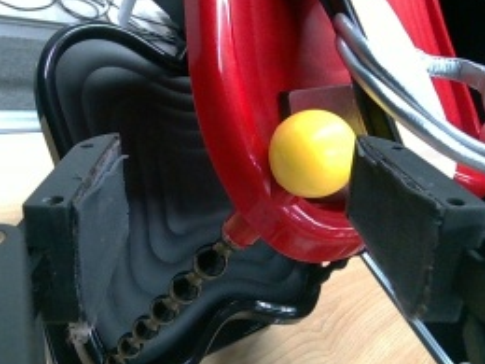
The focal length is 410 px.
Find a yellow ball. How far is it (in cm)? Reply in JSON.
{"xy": [312, 140], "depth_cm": 13.7}
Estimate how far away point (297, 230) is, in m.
0.16
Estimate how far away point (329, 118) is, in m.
0.14
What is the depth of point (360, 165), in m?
0.10
